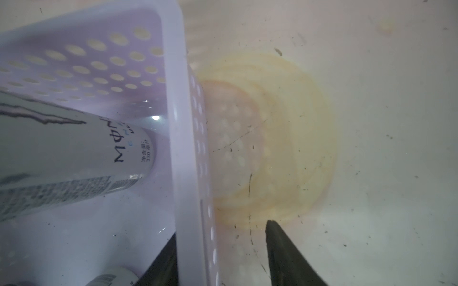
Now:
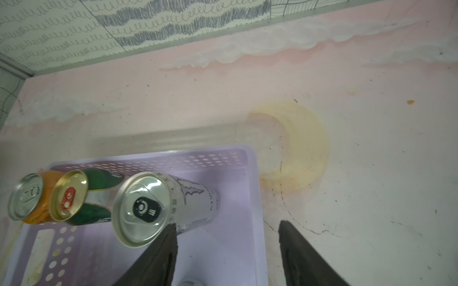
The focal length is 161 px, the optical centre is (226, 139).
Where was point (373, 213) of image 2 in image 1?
[409, 267]
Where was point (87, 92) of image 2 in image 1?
out of view
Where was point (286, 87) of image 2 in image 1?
[262, 25]
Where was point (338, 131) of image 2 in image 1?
[356, 112]
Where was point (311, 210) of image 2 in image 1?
hidden
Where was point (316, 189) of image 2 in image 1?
[311, 224]
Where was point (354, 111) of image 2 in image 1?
[387, 71]
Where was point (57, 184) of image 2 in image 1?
out of view
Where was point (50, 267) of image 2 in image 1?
out of view
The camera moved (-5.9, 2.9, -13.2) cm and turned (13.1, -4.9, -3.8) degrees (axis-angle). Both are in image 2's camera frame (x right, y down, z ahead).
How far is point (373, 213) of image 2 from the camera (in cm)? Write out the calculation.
Same point in image 1: (409, 267)
Lens distortion: small, but non-square pixels can throw off triangulation
Depth by eye: about 21.4 cm
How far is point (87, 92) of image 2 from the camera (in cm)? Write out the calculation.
Same point in image 1: out of view, so can't triangulate
Depth by eye: about 43.0 cm
